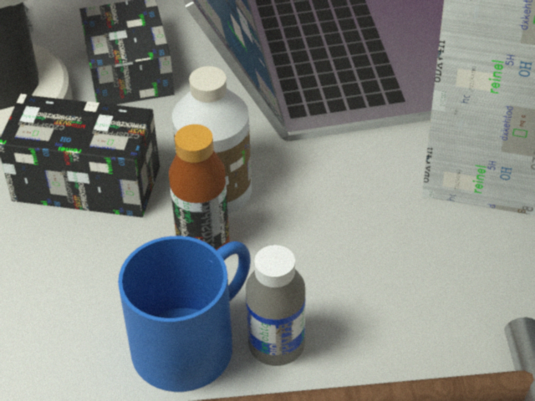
Query: the depth at the box at (127, 52)?
A) 1132mm B) 760mm C) 1686mm
Result: A)
Query: please estimate depth for the spot at (425, 93)
A) 247mm B) 1144mm C) 115mm D) 532mm
Result: B)
Query: What distance separates the bottle at (199, 188) from the camera?
A) 646mm B) 1417mm C) 956mm
Result: C)
Query: How far is the mug at (175, 292) located from the bottle at (199, 188)?
A) 49mm B) 88mm C) 27mm D) 159mm
Result: B)
Query: Kindly provide the distance between the box at (127, 52) and the spot at (281, 4).
A) 297mm B) 190mm C) 725mm D) 464mm
Result: B)
Query: how far away is the spot at (364, 195) from the spot at (132, 63)
A) 436mm B) 252mm
Result: B)
Query: depth of the spot at (37, 162)
A) 157mm B) 1030mm C) 550mm D) 294mm
Result: B)
